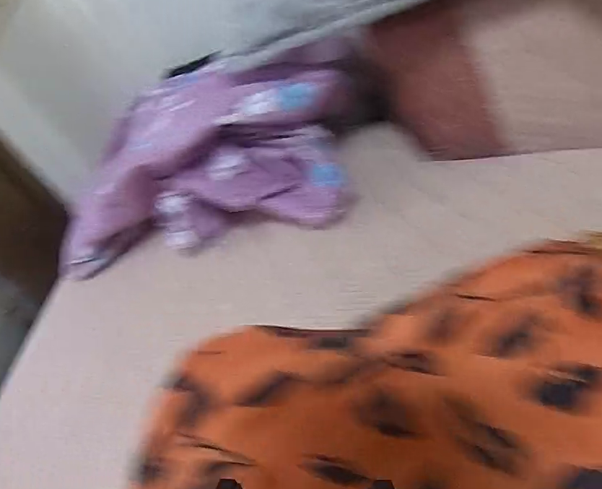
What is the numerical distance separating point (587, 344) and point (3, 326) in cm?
101.6

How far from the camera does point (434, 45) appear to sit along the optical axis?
13.44 inches

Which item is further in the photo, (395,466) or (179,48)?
(179,48)

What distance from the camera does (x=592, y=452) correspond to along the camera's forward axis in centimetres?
10.6

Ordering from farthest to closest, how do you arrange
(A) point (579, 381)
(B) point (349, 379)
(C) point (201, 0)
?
(C) point (201, 0), (B) point (349, 379), (A) point (579, 381)

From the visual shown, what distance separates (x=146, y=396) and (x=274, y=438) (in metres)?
0.19

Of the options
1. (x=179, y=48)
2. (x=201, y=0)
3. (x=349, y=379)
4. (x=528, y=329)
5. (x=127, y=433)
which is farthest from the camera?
(x=179, y=48)

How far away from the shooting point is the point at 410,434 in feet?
0.48

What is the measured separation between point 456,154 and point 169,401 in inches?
12.52

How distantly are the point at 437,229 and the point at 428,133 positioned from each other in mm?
131

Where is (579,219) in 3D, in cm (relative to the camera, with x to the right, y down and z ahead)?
(17.9, -2.8, 25.1)

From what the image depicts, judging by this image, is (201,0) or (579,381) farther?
(201,0)

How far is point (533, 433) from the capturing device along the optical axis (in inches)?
4.79

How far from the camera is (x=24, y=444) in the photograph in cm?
35.9

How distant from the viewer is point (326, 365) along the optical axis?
0.599ft

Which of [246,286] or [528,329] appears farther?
[246,286]

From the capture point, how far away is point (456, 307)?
0.17 meters

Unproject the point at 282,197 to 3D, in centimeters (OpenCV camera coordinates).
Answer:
(-1.5, -3.9, 36.9)

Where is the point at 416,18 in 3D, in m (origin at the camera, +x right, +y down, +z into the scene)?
(0.095, -0.201, 0.339)

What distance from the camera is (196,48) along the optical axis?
2.441 feet

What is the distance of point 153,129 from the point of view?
16.26 inches

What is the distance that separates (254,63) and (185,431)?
300mm

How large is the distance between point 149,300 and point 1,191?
714mm
